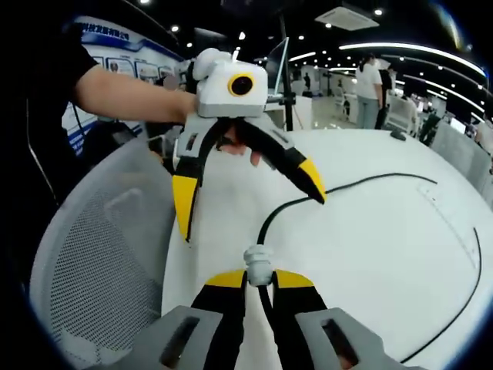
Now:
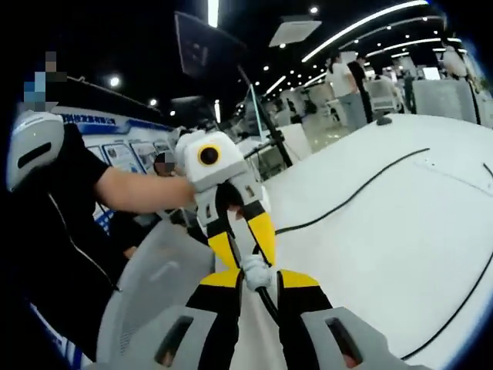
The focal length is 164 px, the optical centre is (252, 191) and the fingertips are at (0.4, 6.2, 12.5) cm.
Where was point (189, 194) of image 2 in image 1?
[180, 113]
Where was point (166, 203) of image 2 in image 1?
[147, 113]
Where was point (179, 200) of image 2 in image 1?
[164, 116]
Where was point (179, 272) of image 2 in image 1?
[142, 202]
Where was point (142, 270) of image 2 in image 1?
[96, 191]
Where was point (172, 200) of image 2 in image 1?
[156, 113]
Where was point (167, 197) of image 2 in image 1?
[151, 108]
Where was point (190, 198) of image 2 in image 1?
[179, 117]
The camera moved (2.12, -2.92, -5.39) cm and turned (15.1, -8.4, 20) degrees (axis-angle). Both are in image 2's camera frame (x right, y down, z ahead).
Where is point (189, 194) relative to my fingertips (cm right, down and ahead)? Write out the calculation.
Same point in image 1: (180, 113)
Lens distortion: too large to triangulate
Depth ≈ 32.0 cm
Right of the camera ≈ -12.9 cm
Down from the camera ≈ 0.6 cm
Offset = (right, down, depth) - fingertips = (-12.9, 0.6, 32.0) - (0.4, 6.2, 12.5) = (-13.3, -5.6, 19.5) cm
Between the fingers? no
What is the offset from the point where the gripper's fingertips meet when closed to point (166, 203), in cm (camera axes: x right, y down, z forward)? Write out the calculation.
Same point in image 1: (147, 113)
Lens distortion: too large to triangulate
Depth ≈ 31.4 cm
Right of the camera ≈ -18.4 cm
Down from the camera ≈ 2.4 cm
Offset = (right, down, depth) - fingertips = (-18.4, 2.4, 31.4) - (0.4, 6.2, 12.5) = (-18.8, -3.8, 18.9) cm
Between the fingers? no
